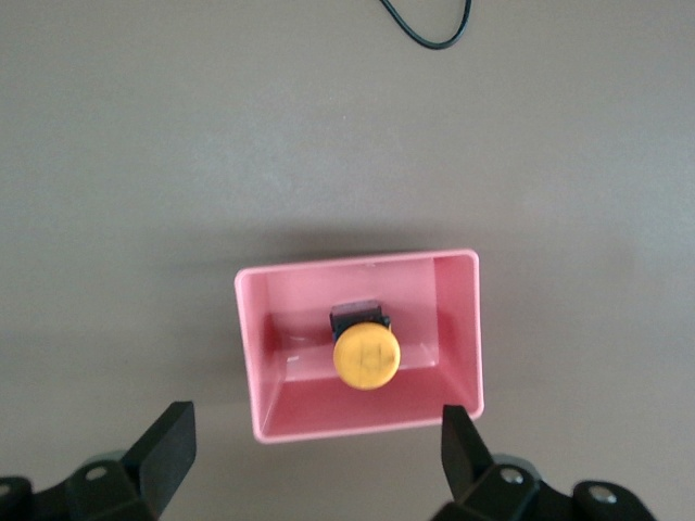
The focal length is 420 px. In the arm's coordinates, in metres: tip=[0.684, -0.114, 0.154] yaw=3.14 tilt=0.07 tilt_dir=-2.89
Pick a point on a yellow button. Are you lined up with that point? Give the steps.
Yellow button: pixel (367, 350)
Where the gripper would land: (319, 321)
Error right in the image ~ 0.027 m
Error up in the image ~ 0.001 m
Image right, in the arm's axes = (cos(yaw), sin(yaw)) = (cos(3.14), sin(3.14)) = (-1.000, 0.002)
Image up, in the arm's axes = (-sin(yaw), cos(yaw)) = (-0.002, -1.000)
Move = error right * image right + error up * image up = 0.027 * (-1.000, 0.002) + 0.001 * (-0.002, -1.000) = (-0.027, -0.001) m
Target = tip + move = (0.684, -0.114) + (-0.027, -0.001) = (0.657, -0.115) m
Length of the move = sqrt((-0.027)**2 + (-0.001)**2) = 0.027 m
Lined up (within 0.02 m)? 0.027 >= 0.02, so no
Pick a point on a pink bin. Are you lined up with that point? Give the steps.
Pink bin: pixel (426, 290)
Where the gripper would land: (319, 321)
Error right in the image ~ 0.082 m
Error up in the image ~ 0.021 m
Image right, in the arm's axes = (cos(yaw), sin(yaw)) = (cos(3.14), sin(3.14)) = (-1.000, 0.002)
Image up, in the arm's axes = (-sin(yaw), cos(yaw)) = (-0.002, -1.000)
Move = error right * image right + error up * image up = 0.082 * (-1.000, 0.002) + 0.021 * (-0.002, -1.000) = (-0.082, -0.021) m
Target = tip + move = (0.684, -0.114) + (-0.082, -0.021) = (0.602, -0.135) m
Length of the move = sqrt((-0.082)**2 + (-0.021)**2) = 0.085 m
Lined up (within 0.02 m)? 0.085 >= 0.02, so no
